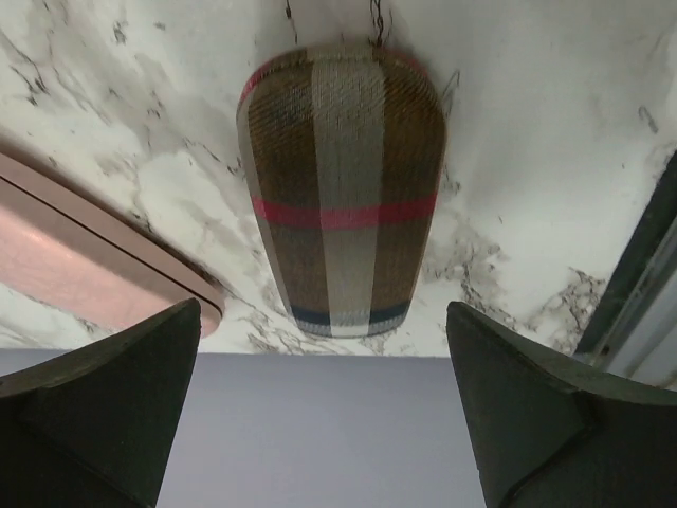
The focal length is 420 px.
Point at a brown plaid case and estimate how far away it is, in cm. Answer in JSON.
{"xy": [342, 131], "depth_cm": 10.8}
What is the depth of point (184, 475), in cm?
36.4
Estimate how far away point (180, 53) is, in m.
0.129
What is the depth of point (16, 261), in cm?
18.2
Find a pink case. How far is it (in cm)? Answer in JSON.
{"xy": [69, 254], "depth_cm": 18.1}
